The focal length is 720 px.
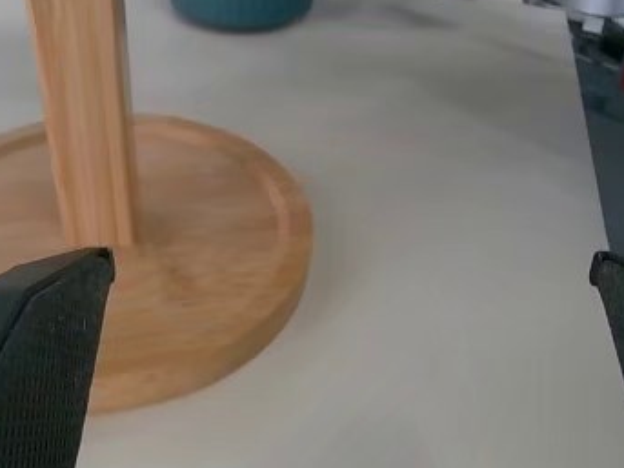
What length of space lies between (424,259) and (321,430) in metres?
0.079

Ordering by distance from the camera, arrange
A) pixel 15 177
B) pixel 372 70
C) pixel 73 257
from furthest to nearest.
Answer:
pixel 372 70
pixel 15 177
pixel 73 257

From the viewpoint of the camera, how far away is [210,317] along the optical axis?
19.5 centimetres

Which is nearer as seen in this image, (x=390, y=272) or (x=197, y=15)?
(x=390, y=272)

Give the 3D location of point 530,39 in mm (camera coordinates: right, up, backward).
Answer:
(119, 106, -391)

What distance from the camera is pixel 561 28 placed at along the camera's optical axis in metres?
0.409

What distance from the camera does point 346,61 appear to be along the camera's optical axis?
0.345 m

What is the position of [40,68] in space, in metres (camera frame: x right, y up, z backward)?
(-0.067, 0.041, -0.174)

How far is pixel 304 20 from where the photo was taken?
0.377 meters

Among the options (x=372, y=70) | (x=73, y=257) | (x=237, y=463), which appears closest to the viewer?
(x=73, y=257)

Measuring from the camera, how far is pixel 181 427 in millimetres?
180

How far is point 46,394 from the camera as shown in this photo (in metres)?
0.078

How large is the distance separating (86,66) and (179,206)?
2.61 inches

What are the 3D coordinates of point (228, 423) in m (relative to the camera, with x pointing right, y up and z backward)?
(-0.021, -0.048, -0.183)

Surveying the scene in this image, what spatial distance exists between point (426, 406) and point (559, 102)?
0.199 m

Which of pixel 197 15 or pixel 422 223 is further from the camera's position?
pixel 197 15

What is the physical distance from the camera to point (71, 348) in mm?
87

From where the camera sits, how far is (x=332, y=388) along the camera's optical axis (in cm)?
19.4

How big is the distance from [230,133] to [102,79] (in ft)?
0.291

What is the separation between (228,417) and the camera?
184 mm

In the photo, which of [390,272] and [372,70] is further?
[372,70]

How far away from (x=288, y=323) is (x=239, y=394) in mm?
29

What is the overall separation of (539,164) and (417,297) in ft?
0.336
